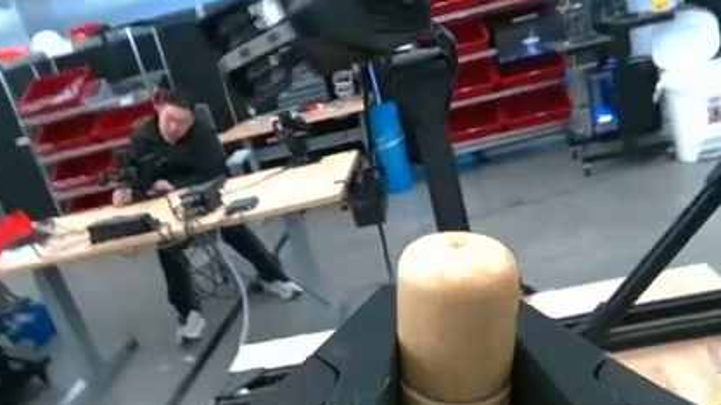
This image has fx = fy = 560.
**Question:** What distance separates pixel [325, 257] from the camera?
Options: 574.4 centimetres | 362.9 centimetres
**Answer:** 362.9 centimetres

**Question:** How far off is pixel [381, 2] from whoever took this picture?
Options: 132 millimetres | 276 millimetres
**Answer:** 276 millimetres

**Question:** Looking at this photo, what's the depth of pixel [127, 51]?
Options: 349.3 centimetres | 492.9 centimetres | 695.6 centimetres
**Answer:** 492.9 centimetres

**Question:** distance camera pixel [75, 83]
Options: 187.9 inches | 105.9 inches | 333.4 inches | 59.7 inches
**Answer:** 187.9 inches

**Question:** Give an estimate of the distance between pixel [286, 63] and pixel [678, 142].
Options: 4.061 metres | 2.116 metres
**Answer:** 4.061 metres

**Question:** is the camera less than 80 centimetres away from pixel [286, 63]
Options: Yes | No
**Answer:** Yes

